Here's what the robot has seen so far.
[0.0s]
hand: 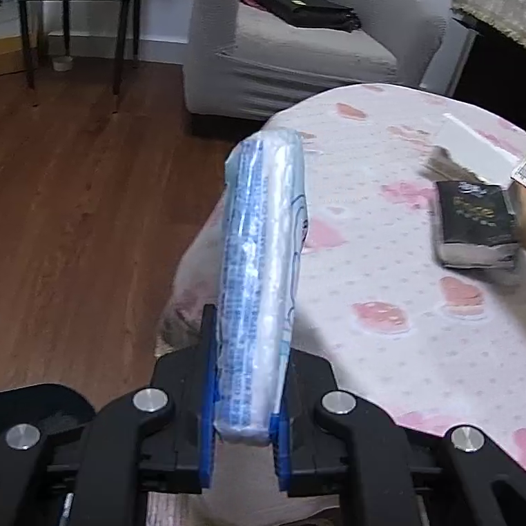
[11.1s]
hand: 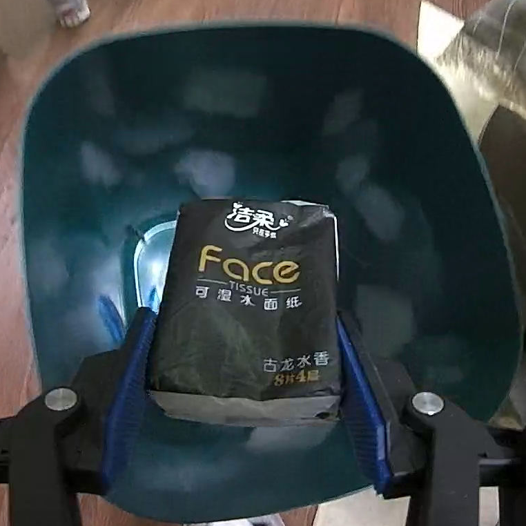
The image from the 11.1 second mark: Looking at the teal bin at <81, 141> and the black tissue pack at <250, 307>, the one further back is the teal bin.
